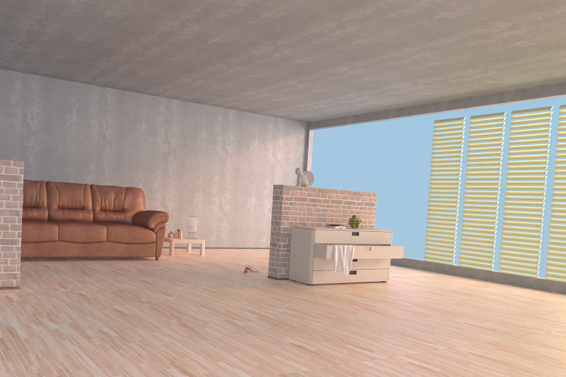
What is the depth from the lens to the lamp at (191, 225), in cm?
832.4
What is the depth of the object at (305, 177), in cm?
621.8
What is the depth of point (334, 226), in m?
6.049
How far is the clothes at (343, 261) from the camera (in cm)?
567.5
